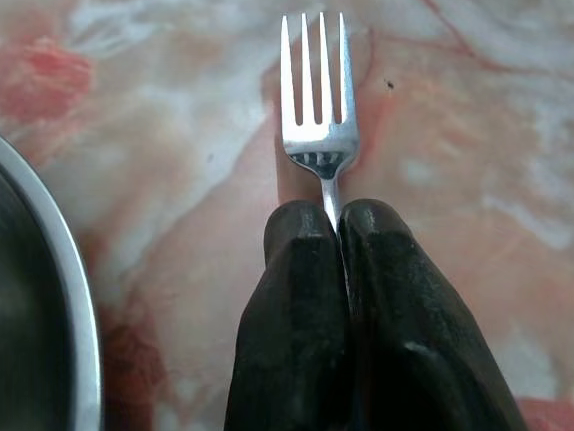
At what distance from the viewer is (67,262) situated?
9.3 cm

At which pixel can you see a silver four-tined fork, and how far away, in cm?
[320,138], 12.3 cm

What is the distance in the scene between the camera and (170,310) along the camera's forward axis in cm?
11.5

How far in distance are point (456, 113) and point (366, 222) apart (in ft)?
0.338

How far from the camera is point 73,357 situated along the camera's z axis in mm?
86

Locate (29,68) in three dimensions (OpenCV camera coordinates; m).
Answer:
(-0.106, -0.061, 0.160)

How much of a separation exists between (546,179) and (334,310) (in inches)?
4.90

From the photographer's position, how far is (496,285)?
0.413ft

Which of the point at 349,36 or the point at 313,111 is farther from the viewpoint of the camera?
the point at 349,36

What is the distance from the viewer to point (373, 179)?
0.463ft

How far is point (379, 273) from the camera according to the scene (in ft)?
0.219

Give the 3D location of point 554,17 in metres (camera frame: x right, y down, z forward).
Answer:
(0.129, -0.096, 0.192)

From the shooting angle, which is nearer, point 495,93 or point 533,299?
point 533,299

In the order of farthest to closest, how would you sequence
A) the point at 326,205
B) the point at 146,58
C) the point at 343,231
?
1. the point at 146,58
2. the point at 326,205
3. the point at 343,231

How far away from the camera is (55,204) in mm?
99

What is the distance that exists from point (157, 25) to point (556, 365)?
0.194m

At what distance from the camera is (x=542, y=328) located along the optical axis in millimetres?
120
